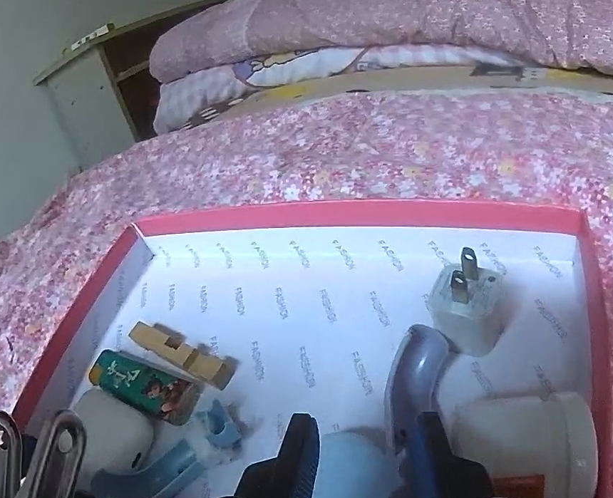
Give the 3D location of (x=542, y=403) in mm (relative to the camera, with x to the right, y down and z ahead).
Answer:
(71, 45, 112)

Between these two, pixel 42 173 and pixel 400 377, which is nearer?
pixel 400 377

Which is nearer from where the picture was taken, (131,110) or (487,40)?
(487,40)

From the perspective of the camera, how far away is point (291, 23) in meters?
0.690

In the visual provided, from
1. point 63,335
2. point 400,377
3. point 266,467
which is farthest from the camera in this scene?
point 63,335

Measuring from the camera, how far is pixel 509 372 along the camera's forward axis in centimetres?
15.9

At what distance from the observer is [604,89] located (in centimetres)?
45.2

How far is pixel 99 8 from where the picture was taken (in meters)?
1.558

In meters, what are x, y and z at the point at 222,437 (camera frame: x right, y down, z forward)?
(-0.037, 0.076, 0.166)

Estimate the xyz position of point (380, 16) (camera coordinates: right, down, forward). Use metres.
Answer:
(0.103, -0.374, 0.620)

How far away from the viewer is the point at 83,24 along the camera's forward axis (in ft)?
4.931

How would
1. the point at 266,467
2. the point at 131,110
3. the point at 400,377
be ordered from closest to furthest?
the point at 266,467 < the point at 400,377 < the point at 131,110

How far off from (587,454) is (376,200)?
15.5 cm

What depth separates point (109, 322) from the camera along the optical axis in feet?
0.894

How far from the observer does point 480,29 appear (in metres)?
0.554

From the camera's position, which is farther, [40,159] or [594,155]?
[40,159]

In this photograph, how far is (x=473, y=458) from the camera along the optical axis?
0.347 ft

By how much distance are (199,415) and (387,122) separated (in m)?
0.331

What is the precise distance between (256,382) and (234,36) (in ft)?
2.382

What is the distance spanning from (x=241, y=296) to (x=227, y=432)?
91 mm

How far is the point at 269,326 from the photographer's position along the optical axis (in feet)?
0.727

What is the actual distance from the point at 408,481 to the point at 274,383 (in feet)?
0.272

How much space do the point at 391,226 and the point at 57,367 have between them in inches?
8.47
